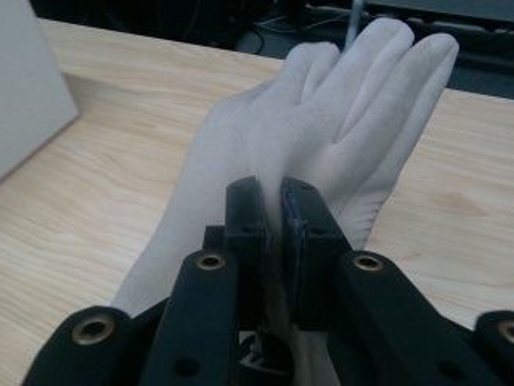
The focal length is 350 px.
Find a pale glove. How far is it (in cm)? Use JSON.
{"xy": [323, 127], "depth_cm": 12.4}
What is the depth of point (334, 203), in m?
0.121
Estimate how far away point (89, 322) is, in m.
0.058
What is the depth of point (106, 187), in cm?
33.4
